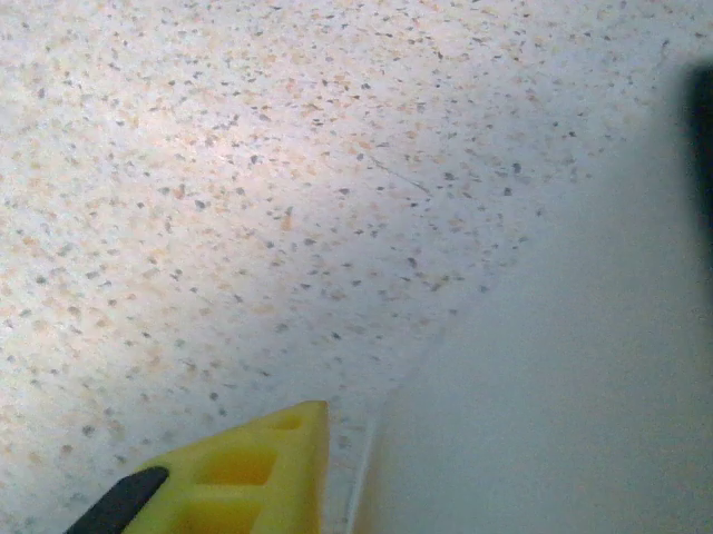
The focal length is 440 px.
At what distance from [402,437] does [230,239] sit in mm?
86

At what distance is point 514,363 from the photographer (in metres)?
0.137

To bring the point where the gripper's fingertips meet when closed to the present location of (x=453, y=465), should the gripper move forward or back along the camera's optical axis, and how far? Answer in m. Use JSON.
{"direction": "back", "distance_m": 0.023}

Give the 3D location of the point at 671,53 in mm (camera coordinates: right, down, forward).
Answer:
(140, -95, 191)

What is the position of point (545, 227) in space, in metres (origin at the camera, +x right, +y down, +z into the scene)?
(0.068, -0.014, 0.156)

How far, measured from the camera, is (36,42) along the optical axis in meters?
0.178

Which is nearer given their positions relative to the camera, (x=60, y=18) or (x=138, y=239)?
(x=138, y=239)

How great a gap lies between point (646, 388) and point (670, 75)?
0.139 m

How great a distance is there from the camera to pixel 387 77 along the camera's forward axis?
17.9 centimetres

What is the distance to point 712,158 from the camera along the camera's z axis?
0.170 meters

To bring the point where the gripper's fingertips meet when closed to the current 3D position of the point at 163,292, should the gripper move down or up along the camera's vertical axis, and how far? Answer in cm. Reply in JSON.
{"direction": "up", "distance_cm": 2.6}

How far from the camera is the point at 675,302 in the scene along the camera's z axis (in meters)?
0.147

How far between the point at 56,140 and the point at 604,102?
0.715 ft

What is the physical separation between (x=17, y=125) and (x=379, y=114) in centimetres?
13.9

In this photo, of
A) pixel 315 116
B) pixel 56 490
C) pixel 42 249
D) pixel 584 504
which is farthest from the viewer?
pixel 315 116

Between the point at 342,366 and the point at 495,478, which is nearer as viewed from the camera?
the point at 495,478

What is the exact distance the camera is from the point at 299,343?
0.450ft

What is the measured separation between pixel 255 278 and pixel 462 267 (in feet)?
0.231

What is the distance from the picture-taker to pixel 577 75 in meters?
0.184

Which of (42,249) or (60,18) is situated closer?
(42,249)

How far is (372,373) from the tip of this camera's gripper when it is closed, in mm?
42

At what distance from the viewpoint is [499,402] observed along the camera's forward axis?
0.133m

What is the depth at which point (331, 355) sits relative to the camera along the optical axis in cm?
13.6

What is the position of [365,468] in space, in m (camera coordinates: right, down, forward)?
(0.003, 0.058, 0.124)

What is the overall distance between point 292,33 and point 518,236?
0.128 m

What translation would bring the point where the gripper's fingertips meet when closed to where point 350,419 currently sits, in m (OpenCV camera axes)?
(-0.003, 0.012, 0.036)

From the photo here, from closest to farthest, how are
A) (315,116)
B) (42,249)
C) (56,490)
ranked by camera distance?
(56,490)
(42,249)
(315,116)
